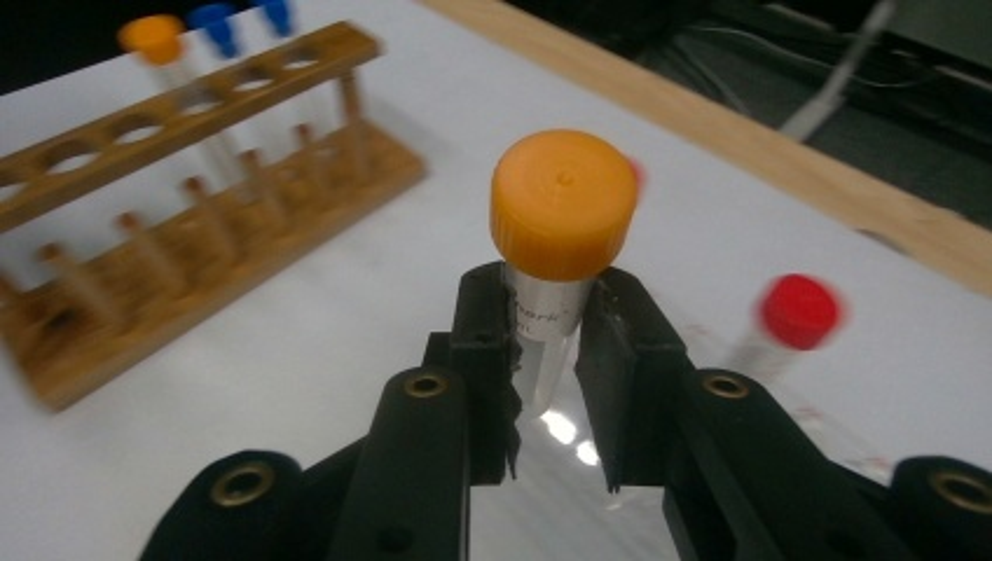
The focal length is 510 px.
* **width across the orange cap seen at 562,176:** 1.6 cm
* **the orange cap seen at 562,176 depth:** 5.8 cm
